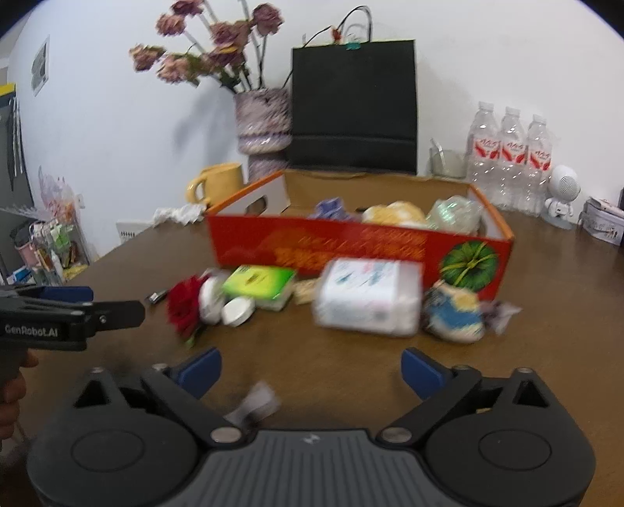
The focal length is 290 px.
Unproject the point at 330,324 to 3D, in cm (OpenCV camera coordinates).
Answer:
(1.4, 3.7, 23.7)

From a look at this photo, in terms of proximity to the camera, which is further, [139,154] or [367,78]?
[139,154]

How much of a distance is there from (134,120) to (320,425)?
3.708ft

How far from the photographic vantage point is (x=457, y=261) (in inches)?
9.84

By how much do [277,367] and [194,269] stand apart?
20.6 centimetres

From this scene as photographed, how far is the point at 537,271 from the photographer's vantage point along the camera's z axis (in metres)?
0.306

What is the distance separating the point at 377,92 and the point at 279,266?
385 millimetres

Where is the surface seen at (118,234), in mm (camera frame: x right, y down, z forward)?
(-933, -219, 1155)

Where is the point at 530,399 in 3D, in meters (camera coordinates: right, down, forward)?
(0.070, 0.039, 0.068)

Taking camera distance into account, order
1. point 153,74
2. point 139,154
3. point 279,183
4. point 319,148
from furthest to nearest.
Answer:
point 139,154 > point 153,74 > point 319,148 > point 279,183

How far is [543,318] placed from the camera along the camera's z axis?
0.756ft

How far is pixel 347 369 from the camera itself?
0.683 feet

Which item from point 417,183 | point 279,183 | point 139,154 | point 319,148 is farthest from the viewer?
point 139,154

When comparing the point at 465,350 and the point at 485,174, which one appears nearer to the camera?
the point at 465,350

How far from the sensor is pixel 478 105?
0.462m

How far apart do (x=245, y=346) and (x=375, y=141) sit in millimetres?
444

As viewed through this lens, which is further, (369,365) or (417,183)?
(417,183)

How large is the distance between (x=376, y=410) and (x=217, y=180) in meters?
0.532

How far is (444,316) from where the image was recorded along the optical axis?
0.717 feet

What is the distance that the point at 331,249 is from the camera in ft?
0.940

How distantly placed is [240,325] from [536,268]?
382 mm

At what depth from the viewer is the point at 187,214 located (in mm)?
510

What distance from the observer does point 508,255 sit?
9.07 inches
